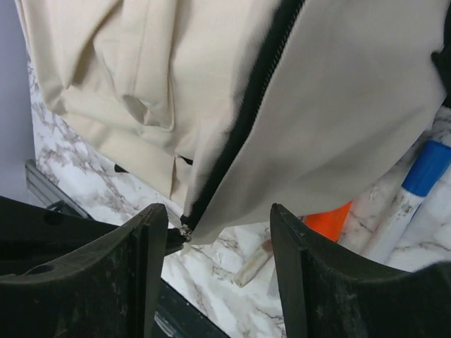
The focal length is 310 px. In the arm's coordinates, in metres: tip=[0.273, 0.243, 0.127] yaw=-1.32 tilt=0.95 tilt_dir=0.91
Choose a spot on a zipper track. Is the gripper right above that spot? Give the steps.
Zipper track: at (238, 134)
Spot straight below the gripper: (218, 209)
Gap right in the image ≈ 0.021 m
Gap up in the image ≈ 0.038 m
Image right, in the arm's axes = (cos(yaw), sin(yaw)) = (cos(-1.32), sin(-1.32)) = (0.248, -0.969)
Image up, in the arm's axes = (-sin(yaw), cos(yaw)) = (0.969, 0.248)
Move = gap right × image right + gap up × image up = 0.021 × (0.248, -0.969) + 0.038 × (0.969, 0.248) = (0.042, -0.011) m
Goal = tip + move = (0.273, 0.243) + (0.042, -0.011) = (0.315, 0.232) m
Distance to move = √(0.042² + (-0.011)²) = 0.043 m
Lined up (within 0.02 m)? 0.043 ≥ 0.02, so no
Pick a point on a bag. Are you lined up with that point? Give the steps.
Bag: at (323, 127)
Spot straight below the gripper: (218, 209)
Gap right in the image ≈ 0.040 m
Gap up in the image ≈ 0.039 m
Image right, in the arm's axes = (cos(yaw), sin(yaw)) = (cos(-1.32), sin(-1.32)) = (0.248, -0.969)
Image up, in the arm's axes = (-sin(yaw), cos(yaw)) = (0.969, 0.248)
Move = gap right × image right + gap up × image up = 0.040 × (0.248, -0.969) + 0.039 × (0.969, 0.248) = (0.048, -0.029) m
Goal = tip + move = (0.273, 0.243) + (0.048, -0.029) = (0.321, 0.214) m
Distance to move = √(0.048² + (-0.029)²) = 0.056 m
Lined up (within 0.02 m)? 0.056 ≥ 0.02, so no
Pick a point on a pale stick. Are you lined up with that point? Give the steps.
Pale stick: at (254, 264)
Spot straight below the gripper: (218, 209)
Gap right in the image ≈ -0.049 m (as if seen from straight overhead; perspective puts the point's pixel right of the landing spot)
Gap up in the image ≈ -0.082 m
Image right, in the arm's axes = (cos(yaw), sin(yaw)) = (cos(-1.32), sin(-1.32)) = (0.248, -0.969)
Image up, in the arm's axes = (-sin(yaw), cos(yaw)) = (0.969, 0.248)
Move = gap right × image right + gap up × image up = -0.049 × (0.248, -0.969) + (-0.082) × (0.969, 0.248) = (-0.092, 0.027) m
Goal = tip + move = (0.273, 0.243) + (-0.092, 0.027) = (0.181, 0.270) m
Distance to move = √((-0.092)² + 0.027²) = 0.096 m
Lined up (within 0.02 m)? 0.096 ≥ 0.02, so no
